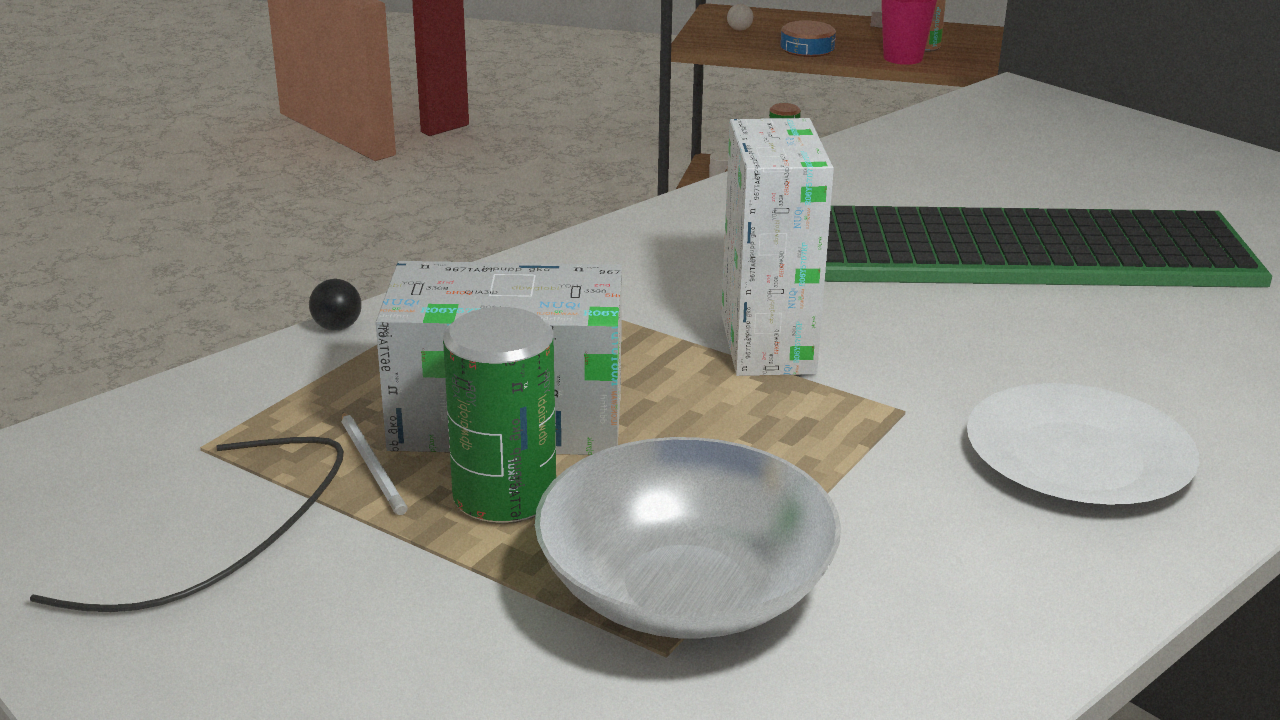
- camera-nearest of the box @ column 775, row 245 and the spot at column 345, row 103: the box @ column 775, row 245
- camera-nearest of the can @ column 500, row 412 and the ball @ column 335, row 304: the can
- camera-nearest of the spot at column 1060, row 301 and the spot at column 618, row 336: the spot at column 618, row 336
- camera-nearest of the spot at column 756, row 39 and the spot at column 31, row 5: the spot at column 756, row 39
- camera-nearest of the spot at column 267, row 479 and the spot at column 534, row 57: the spot at column 267, row 479
